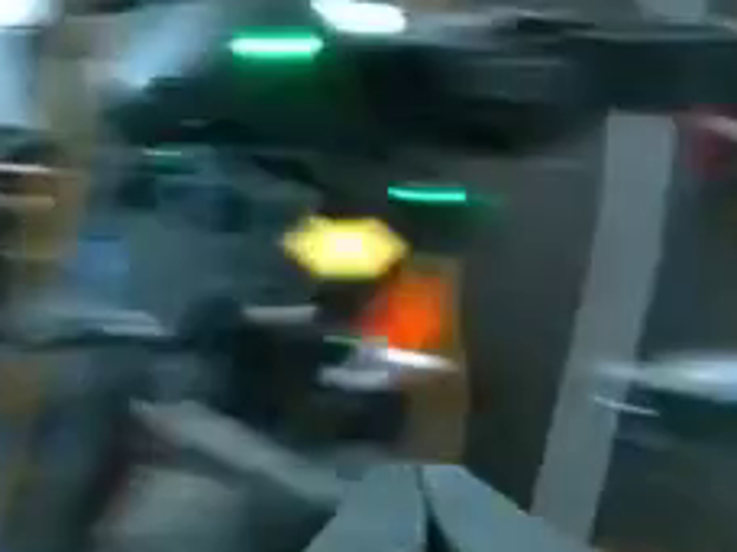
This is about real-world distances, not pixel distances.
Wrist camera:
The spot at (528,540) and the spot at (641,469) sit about 118 cm from each other.
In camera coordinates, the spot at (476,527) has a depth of 9 cm.
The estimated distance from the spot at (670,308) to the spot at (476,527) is 152 cm.
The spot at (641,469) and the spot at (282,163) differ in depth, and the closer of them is the spot at (282,163).
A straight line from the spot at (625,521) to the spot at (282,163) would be 98 cm long.
